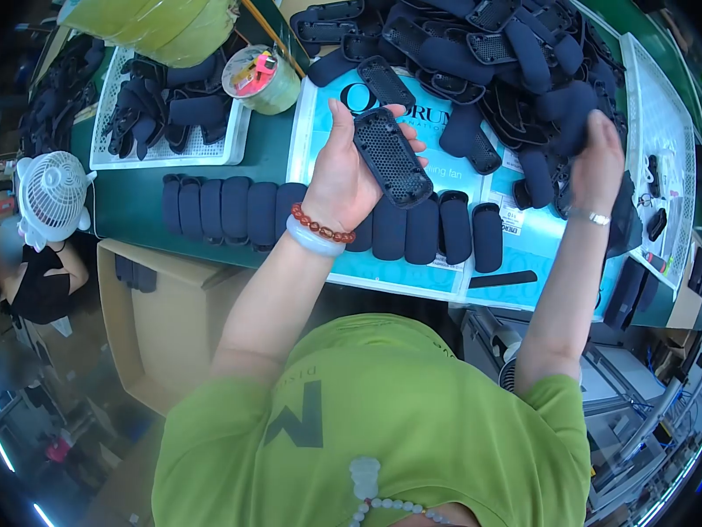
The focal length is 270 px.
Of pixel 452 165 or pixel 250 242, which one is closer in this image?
pixel 452 165

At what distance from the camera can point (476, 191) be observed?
40.7 centimetres

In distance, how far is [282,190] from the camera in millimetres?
422

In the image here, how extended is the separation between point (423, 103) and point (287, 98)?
216 mm

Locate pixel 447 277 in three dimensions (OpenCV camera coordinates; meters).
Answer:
(0.172, 0.025, 0.458)

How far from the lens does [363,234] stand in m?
0.43

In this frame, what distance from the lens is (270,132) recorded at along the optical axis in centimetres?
40.6

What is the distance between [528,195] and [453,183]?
14.0cm

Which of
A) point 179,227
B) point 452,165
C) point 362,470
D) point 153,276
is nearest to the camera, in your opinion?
point 362,470

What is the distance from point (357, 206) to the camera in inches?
10.38

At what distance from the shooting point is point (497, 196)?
1.326ft

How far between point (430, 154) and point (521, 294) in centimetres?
31.4

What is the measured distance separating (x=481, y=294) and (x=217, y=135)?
54.5cm

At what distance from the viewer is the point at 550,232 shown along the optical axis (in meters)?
0.42

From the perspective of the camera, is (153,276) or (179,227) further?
(153,276)

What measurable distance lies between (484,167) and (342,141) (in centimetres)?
27.6

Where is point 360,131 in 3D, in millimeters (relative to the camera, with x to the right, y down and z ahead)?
(10, -134, 250)

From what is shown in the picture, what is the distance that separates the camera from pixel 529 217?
1.349ft

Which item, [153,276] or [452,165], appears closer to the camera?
[452,165]

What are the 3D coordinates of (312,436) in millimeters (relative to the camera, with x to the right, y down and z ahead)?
(-27, 123, 163)

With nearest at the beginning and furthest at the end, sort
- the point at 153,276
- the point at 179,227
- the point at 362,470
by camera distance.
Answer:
the point at 362,470 → the point at 179,227 → the point at 153,276

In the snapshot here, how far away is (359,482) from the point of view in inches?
5.20

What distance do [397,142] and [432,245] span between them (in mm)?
205
